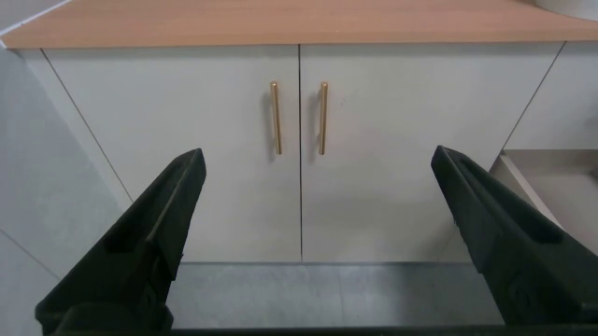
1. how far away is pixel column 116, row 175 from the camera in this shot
67.6 cm
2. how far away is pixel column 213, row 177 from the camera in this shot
67.5 cm
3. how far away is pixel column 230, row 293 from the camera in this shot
97.1 cm
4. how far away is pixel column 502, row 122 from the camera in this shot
56.2 cm
